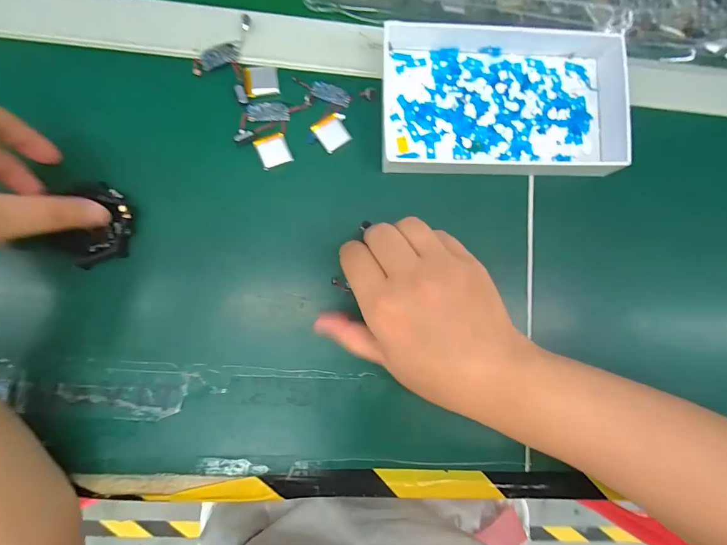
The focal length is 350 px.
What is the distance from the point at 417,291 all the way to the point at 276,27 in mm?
227

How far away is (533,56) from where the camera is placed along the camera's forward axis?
0.27m

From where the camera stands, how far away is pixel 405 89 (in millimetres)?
264

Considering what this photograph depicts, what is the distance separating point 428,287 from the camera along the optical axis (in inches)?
7.12

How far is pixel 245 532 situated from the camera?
32.4 cm

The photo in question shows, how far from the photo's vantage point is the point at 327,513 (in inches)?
11.07

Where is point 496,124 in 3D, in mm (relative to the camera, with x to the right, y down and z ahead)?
(102, -113, 265)

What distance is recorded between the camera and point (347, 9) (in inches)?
10.67

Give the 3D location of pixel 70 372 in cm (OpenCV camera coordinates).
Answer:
(-19.1, 6.5, 23.5)

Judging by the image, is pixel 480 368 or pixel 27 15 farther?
pixel 27 15

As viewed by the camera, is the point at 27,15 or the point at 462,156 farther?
the point at 27,15

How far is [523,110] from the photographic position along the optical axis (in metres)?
0.27

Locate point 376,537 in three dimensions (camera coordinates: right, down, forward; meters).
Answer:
(0.009, 0.179, 0.239)

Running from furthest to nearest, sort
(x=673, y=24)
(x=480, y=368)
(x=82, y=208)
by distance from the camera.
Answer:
(x=673, y=24), (x=82, y=208), (x=480, y=368)

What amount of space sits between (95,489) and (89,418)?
44mm

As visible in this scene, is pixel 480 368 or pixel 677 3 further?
pixel 677 3

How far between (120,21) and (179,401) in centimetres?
77.3

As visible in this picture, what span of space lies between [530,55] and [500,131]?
0.07 m

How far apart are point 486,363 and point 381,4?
27.5cm

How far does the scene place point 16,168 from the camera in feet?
0.75

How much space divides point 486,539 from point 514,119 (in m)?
0.37

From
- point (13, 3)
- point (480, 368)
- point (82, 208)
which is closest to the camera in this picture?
point (480, 368)

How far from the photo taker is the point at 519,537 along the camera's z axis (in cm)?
35.3
